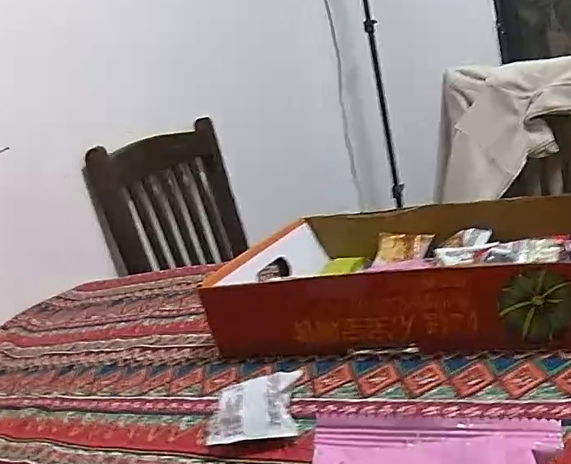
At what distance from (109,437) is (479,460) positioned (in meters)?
0.387

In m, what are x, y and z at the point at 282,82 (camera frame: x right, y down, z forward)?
(-0.024, -0.438, 1.725)

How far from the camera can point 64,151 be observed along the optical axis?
42.60 inches

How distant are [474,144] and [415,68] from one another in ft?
2.290

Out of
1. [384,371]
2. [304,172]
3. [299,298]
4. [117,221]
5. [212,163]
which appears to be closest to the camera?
[384,371]

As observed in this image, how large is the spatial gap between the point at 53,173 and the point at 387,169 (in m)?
1.219

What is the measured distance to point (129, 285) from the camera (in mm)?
936

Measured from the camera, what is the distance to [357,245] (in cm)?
69.9

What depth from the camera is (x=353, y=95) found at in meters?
1.953

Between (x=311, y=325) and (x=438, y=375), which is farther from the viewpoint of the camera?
(x=311, y=325)

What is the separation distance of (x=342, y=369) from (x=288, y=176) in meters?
1.294

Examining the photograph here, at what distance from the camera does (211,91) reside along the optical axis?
1477mm

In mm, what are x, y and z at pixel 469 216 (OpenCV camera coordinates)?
(197, -20, 629)

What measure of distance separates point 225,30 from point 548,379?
137.7 centimetres

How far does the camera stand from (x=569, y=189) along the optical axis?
4.115 ft

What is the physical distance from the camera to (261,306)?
0.504 meters

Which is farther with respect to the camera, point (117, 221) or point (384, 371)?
point (117, 221)

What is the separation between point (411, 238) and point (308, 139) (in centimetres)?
120.3

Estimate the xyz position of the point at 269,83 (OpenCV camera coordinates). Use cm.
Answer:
(-5.9, -42.3, 167.5)

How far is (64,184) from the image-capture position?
1.079 meters

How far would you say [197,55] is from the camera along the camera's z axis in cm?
144.0

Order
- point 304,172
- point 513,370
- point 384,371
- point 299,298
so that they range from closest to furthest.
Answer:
point 513,370, point 384,371, point 299,298, point 304,172

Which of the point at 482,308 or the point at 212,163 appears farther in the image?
the point at 212,163
